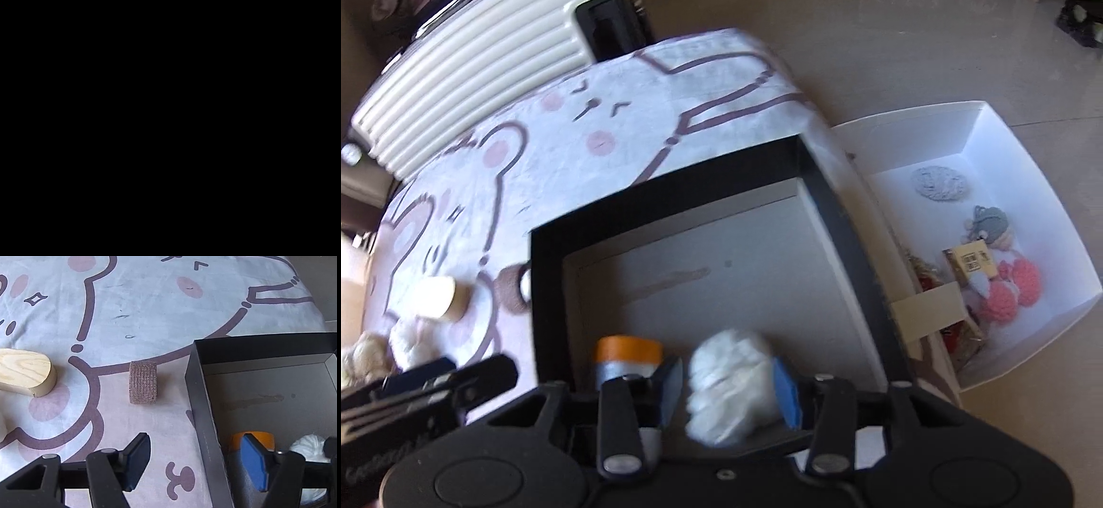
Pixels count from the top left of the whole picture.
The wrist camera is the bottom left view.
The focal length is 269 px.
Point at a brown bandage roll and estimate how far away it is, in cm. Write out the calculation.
Location: (143, 383)
Opposite edges: (143, 360), (143, 404)
Apparent size = 404 - 360 = 44 px
Real size ~ 4.0 cm
Depth = focal length * real size / apparent size = 269 * 4.0 / 44 = 24.5 cm
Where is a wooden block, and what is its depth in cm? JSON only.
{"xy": [21, 372], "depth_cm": 23.7}
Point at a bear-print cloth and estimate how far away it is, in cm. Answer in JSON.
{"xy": [110, 288], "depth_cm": 33.5}
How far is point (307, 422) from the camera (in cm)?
27.4
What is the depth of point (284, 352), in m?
0.286
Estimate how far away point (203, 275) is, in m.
0.369
